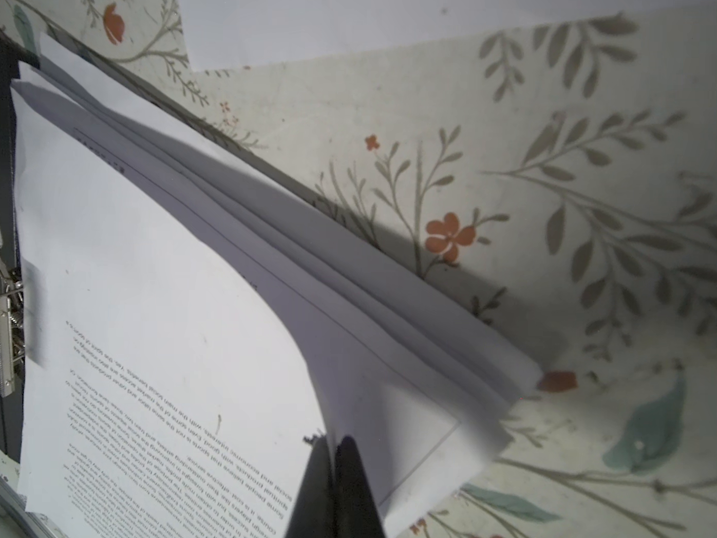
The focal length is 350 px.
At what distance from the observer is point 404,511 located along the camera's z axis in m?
0.120

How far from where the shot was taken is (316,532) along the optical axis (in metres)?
0.064

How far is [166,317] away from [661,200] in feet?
0.533

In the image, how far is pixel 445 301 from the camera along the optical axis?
0.101 m

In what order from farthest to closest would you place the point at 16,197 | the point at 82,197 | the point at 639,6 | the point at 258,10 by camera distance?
the point at 16,197
the point at 82,197
the point at 258,10
the point at 639,6

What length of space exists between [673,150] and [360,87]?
0.236ft

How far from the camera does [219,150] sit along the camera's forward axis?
11.3 centimetres

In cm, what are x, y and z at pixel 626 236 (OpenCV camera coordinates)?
(6.2, -0.7, 8.4)

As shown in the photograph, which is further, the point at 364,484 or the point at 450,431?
the point at 450,431

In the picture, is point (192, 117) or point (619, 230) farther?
point (192, 117)

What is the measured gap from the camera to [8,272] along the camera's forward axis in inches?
6.66

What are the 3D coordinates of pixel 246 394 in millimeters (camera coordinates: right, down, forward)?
(-45, 47, 138)

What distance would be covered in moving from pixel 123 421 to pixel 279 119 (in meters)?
0.169

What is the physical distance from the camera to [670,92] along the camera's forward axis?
7.4cm

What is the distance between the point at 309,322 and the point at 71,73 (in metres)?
0.131

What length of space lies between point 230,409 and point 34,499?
242 millimetres

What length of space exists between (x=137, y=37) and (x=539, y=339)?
15.8cm

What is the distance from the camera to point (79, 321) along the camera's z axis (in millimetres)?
164

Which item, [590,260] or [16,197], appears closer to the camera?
[590,260]

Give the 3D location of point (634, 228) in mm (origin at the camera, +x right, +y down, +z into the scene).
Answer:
(63, -9, 83)

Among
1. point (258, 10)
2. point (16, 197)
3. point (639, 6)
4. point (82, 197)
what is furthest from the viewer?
point (16, 197)

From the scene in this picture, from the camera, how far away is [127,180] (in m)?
0.125

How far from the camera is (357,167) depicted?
0.101 meters
